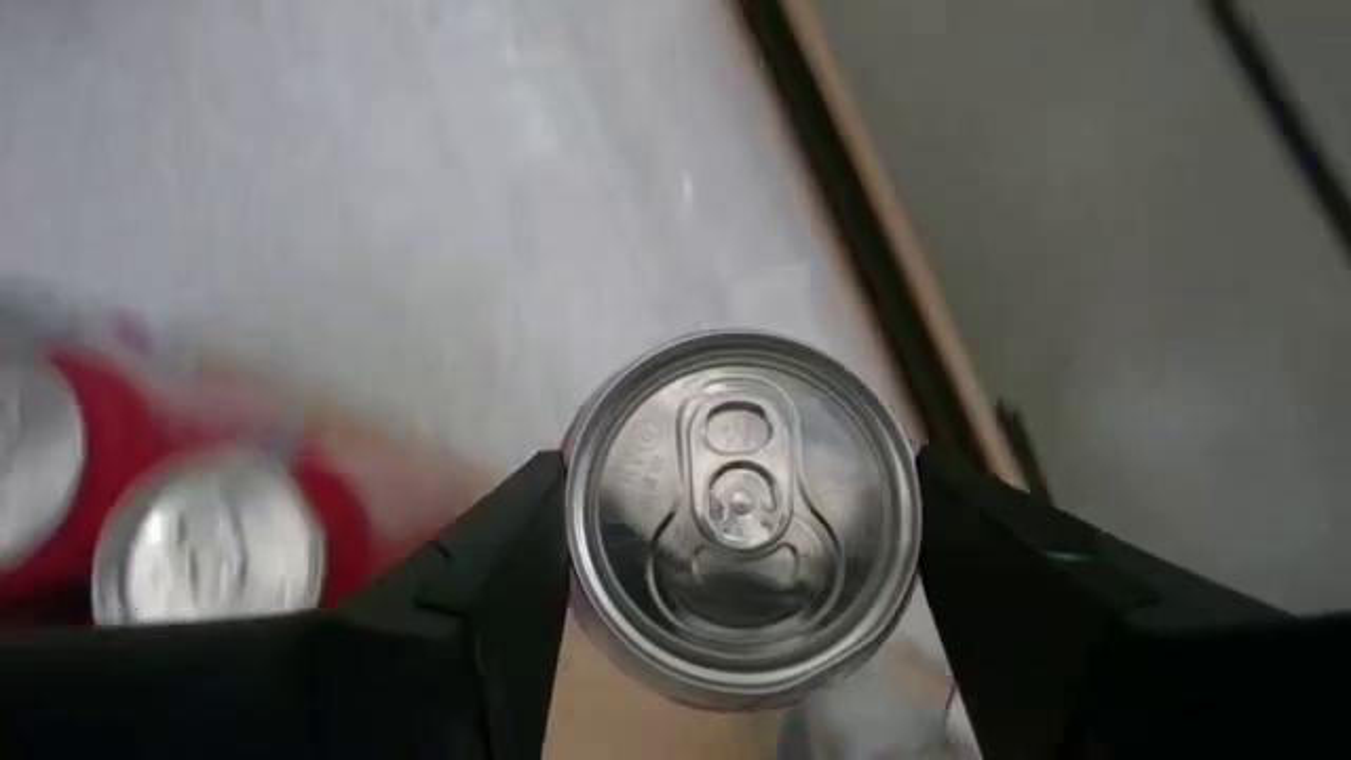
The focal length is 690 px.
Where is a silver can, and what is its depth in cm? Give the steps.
Position in the image: (744, 486)
Endpoints: (743, 334), (743, 708)
Size in the image = 708 - 334 = 374 px
Actual size: about 5.4 cm
Depth = focal length * actual size / size in the image = 690 * 5.4 / 374 = 10.0 cm
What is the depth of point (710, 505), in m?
0.104
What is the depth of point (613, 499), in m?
0.102
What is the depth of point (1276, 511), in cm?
114.4
